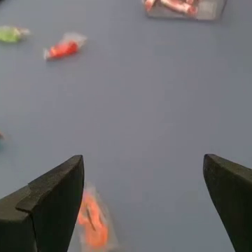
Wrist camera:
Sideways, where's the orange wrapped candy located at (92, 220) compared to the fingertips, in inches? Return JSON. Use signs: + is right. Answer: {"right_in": -1.4}
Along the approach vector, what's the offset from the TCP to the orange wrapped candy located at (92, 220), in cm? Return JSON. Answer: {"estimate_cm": 5.9}
